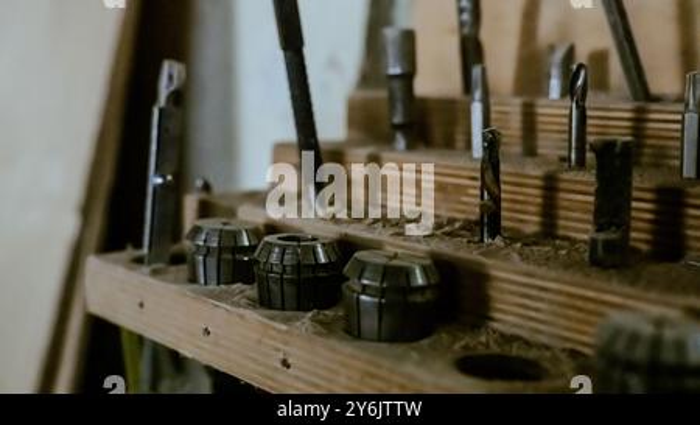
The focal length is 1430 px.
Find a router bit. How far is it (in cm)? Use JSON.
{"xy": [164, 167], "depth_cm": 62.0}
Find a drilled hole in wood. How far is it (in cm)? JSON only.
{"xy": [501, 368], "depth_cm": 50.4}
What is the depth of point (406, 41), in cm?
62.3
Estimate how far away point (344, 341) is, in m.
0.52
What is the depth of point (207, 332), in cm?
56.7
